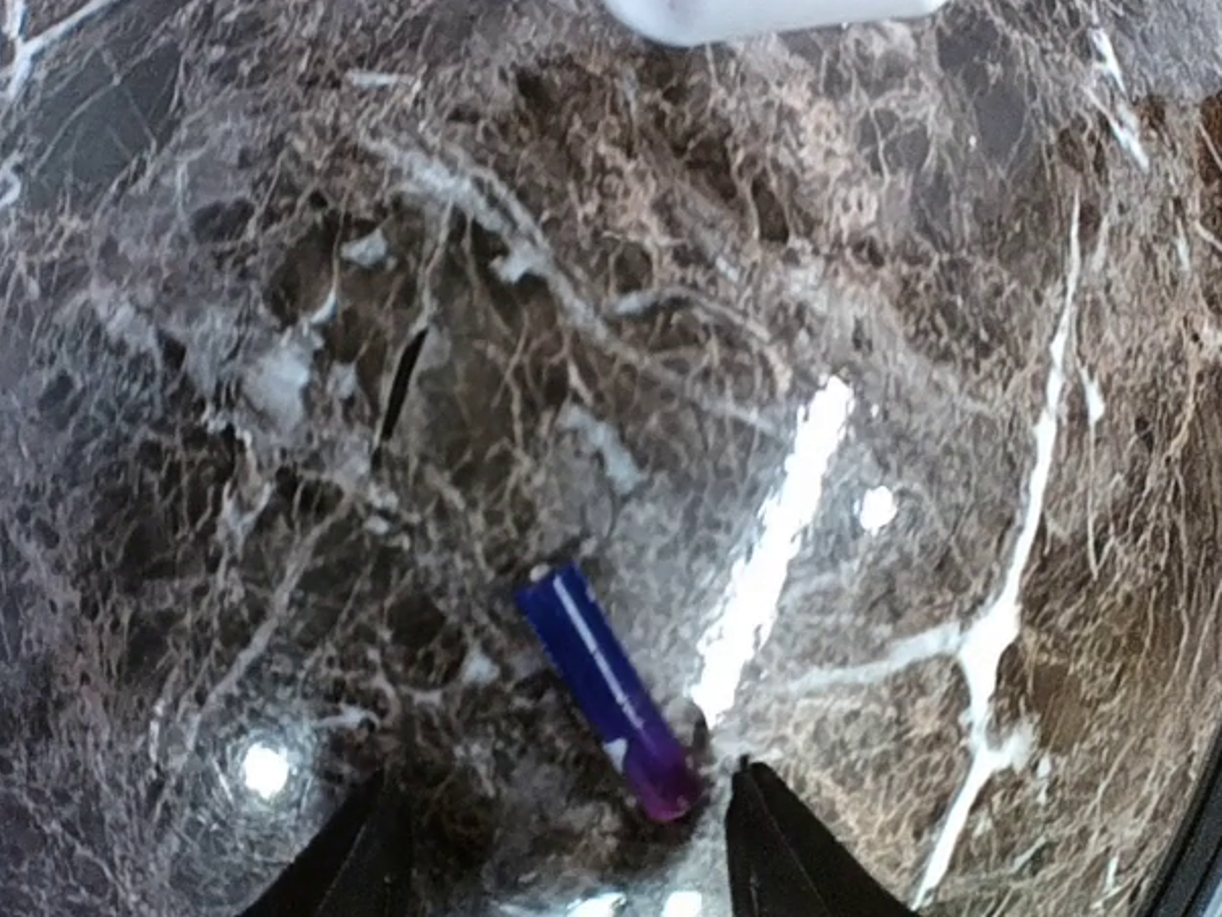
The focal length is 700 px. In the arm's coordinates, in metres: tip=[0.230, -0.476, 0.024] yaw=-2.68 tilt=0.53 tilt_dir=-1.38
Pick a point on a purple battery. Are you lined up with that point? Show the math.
Purple battery: pixel (560, 606)
Where the gripper would land: (563, 783)
Offset right in the picture: about -0.001 m
Offset up in the picture: about 0.030 m
Picture right, in the arm's axes = (cos(yaw), sin(yaw)) = (cos(-2.68), sin(-2.68)) = (-0.895, -0.445)
Picture up, in the arm's axes = (-sin(yaw), cos(yaw)) = (0.445, -0.895)
Move = offset right * picture right + offset up * picture up = -0.001 * (-0.895, -0.445) + 0.030 * (0.445, -0.895) = (0.014, -0.026) m
New position = tip + move = (0.230, -0.476) + (0.014, -0.026) = (0.244, -0.502) m
Length of the move = sqrt(0.014^2 + (-0.026)^2) = 0.030 m
Lined up (within 0.02 m)? 0.030 >= 0.02, so no
